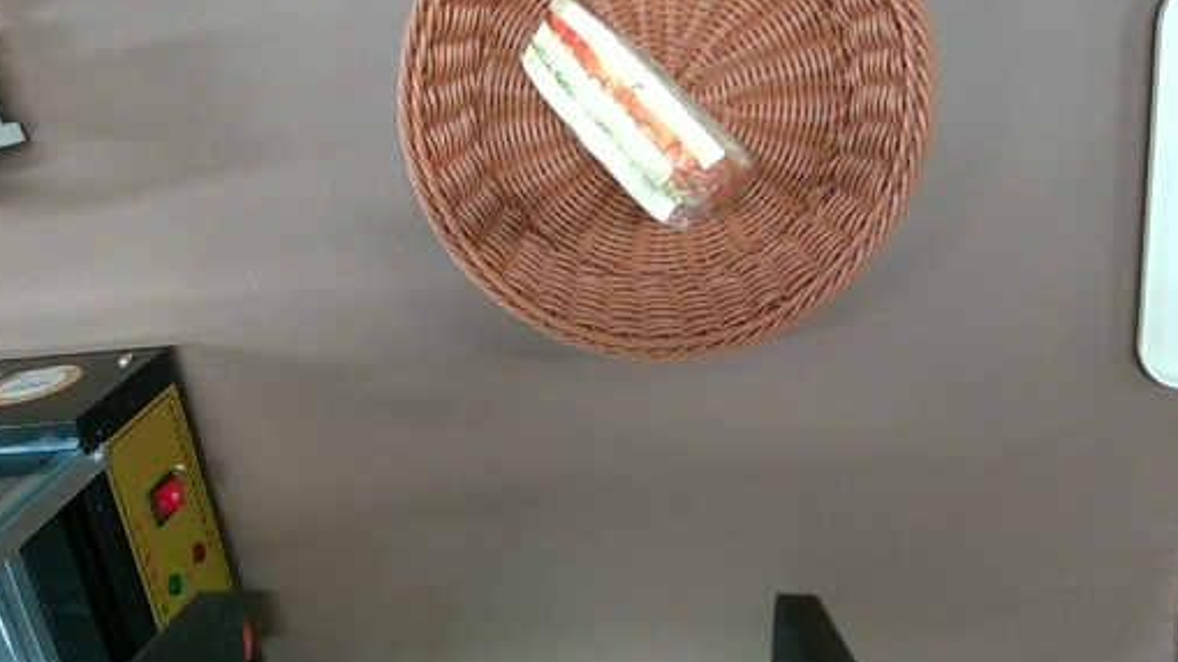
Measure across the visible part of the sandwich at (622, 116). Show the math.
Physical size ≈ 5.2 cm
Endpoints: (590, 151), (661, 75)
Size in the image = √((661 - 590)² + (151 - 75)²) = 104 px
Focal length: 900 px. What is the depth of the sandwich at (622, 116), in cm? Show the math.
Distance from the camera = focal length · physical size / size in the image = 900 · 5.2 / 104 = 45.0 cm
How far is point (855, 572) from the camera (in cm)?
65.5
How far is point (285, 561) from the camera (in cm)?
67.8
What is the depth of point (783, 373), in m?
0.605
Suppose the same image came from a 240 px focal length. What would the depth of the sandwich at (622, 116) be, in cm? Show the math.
Distance from the camera = focal length · physical size / size in the image = 240 · 5.2 / 104 = 12.0 cm
